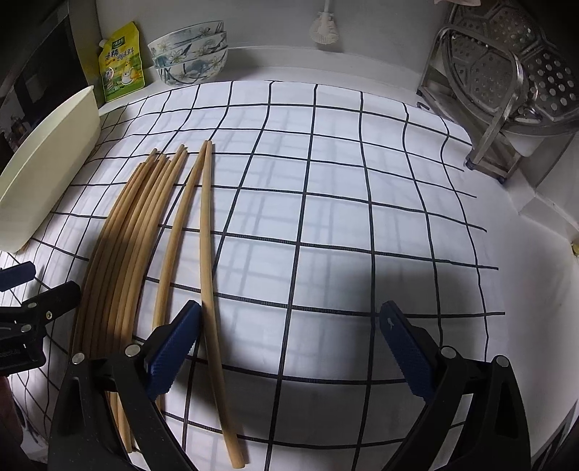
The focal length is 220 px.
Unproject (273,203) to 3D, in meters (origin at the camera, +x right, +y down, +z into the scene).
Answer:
(-0.011, -0.030, 0.148)

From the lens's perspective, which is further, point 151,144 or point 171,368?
point 151,144

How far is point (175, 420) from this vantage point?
82 millimetres

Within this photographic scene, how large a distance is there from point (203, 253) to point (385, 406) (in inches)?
5.41

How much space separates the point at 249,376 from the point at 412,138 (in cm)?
24.5

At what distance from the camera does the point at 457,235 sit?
140 millimetres

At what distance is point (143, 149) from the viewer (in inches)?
7.11

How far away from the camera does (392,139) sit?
18.8cm

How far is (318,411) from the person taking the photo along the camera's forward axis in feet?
0.298

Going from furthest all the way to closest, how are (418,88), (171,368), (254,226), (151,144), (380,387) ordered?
(418,88), (151,144), (254,226), (380,387), (171,368)

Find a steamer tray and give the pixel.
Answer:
(507, 79)

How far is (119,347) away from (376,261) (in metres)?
0.168

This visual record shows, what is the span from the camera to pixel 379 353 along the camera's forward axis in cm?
10.5

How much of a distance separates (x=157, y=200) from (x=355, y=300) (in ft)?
0.506

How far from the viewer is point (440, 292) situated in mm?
119

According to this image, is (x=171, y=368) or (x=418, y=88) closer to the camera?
(x=171, y=368)

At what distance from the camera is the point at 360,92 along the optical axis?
179 mm

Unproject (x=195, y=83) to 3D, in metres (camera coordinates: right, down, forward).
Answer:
(-0.138, -0.236, 0.236)
